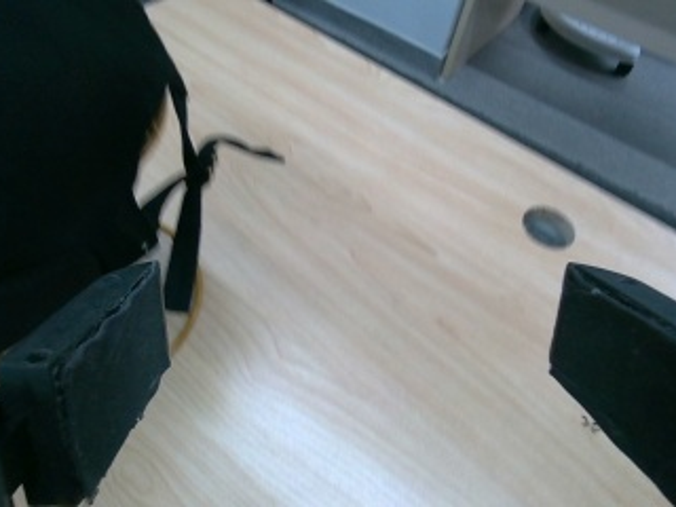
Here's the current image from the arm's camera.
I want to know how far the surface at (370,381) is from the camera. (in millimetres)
334

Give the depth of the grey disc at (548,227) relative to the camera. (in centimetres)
44.0

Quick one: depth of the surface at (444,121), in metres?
0.510

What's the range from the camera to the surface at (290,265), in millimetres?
382

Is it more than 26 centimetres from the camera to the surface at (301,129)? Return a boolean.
true

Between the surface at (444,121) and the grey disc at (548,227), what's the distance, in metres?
0.161

